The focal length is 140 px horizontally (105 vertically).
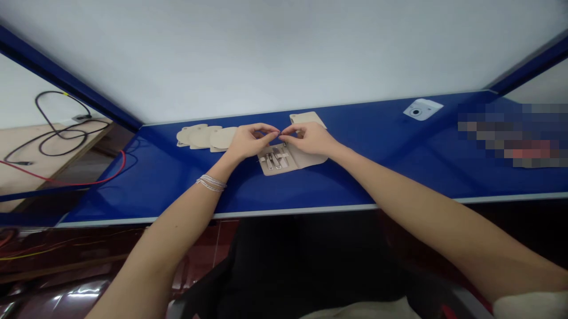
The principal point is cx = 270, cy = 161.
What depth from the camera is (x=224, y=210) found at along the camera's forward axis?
0.264 m

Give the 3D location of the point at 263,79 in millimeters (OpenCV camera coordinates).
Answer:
(-29, -469, 606)

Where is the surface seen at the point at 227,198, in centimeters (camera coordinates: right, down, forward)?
(-8.4, 9.9, 27.7)

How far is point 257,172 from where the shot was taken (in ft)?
1.002

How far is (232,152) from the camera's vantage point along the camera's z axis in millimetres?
261

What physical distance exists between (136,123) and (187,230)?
0.509 metres

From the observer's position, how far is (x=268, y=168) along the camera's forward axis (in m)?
0.307

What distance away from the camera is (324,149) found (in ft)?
0.845

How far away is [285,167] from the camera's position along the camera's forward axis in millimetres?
303

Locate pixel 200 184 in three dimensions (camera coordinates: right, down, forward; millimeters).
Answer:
(-119, 52, 239)

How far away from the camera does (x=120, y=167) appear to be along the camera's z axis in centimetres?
35.7

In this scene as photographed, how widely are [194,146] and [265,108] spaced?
0.374 m

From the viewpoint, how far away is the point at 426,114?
1.105ft

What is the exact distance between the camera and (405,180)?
0.687ft
